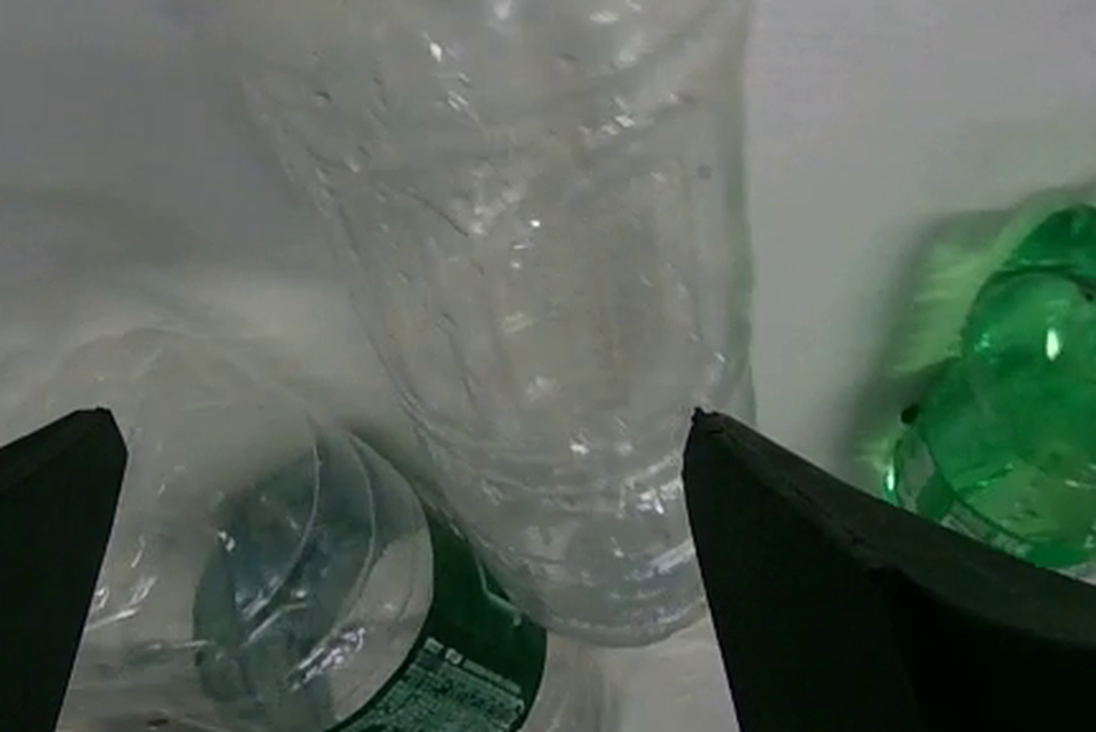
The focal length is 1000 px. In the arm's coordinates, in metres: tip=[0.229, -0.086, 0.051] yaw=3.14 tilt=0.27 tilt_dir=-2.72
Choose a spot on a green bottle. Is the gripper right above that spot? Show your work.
Green bottle: at (1082, 398)
Spot straight below the gripper: (333, 227)
Offset right in the image ≈ 0.154 m
Offset up in the image ≈ -0.048 m
Image right, in the arm's axes = (cos(yaw), sin(yaw)) = (cos(3.14), sin(3.14)) = (-1.000, 0.002)
Image up, in the arm's axes = (-sin(yaw), cos(yaw)) = (-0.002, -1.000)
Move = offset right × image right + offset up × image up = 0.154 × (-1.000, 0.002) + (-0.048) × (-0.002, -1.000) = (-0.154, 0.048) m
Target = tip + move = (0.229, -0.086) + (-0.154, 0.048) = (0.075, -0.038) m
Distance to move = √((-0.154)² + 0.048²) = 0.161 m
Lined up (within 0.02 m)? 0.161 ≥ 0.02, so no
